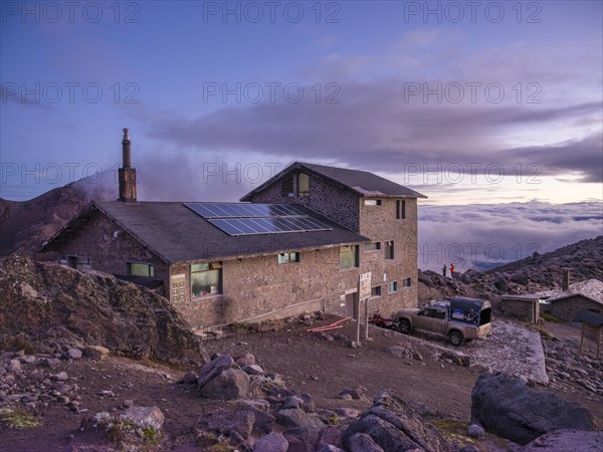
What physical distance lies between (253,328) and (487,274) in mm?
41359

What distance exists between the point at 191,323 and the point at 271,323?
3.81m

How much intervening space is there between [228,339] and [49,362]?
8252 mm

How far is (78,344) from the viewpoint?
9.62m

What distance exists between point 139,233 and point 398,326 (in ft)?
46.7

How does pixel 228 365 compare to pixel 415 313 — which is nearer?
pixel 228 365

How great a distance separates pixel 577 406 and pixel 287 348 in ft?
30.3

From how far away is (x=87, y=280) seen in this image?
1099 centimetres

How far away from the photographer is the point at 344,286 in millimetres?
24047

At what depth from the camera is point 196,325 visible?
16.2 meters

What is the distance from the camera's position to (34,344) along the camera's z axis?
30.4 feet

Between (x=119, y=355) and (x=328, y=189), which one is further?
(x=328, y=189)

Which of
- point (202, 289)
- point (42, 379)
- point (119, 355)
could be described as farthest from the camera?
point (202, 289)

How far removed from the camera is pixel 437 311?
77.1ft

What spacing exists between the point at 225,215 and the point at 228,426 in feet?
50.8

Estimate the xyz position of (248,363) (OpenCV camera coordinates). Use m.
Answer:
(-1.25, 3.25, 11.09)

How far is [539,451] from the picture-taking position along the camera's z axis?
7105mm

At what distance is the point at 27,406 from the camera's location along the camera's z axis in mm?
6711

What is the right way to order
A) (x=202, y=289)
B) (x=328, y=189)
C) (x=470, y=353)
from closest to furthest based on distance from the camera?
(x=202, y=289), (x=470, y=353), (x=328, y=189)

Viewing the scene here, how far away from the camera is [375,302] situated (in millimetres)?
26922

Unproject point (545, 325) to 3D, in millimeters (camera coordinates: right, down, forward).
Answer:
(16436, 6744, 31594)

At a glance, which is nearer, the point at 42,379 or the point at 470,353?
the point at 42,379

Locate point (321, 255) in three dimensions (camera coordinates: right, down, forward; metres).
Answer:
(0.93, 1.41, 22.23)
